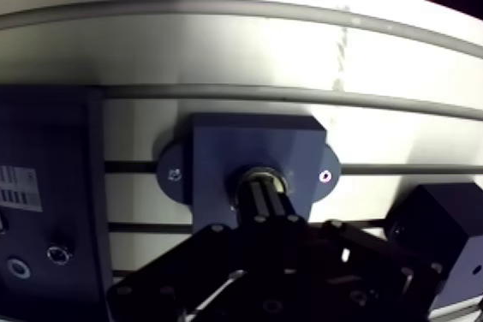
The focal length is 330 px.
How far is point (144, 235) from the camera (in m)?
0.235
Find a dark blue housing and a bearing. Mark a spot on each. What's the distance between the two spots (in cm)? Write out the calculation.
Dark blue housing: pixel (218, 146), depth ≈ 17.7 cm
Bearing: pixel (263, 174), depth ≈ 17.9 cm
Offset in the image plane ≈ 2.9 cm
Depth offset = 17.9 − 17.7 = 0.2 cm
Total distance = √(offset in the image plane² + depth offset²) = √(2.9² + 0.2²) = 2.9 cm
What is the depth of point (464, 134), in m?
0.201
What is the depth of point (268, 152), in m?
0.180
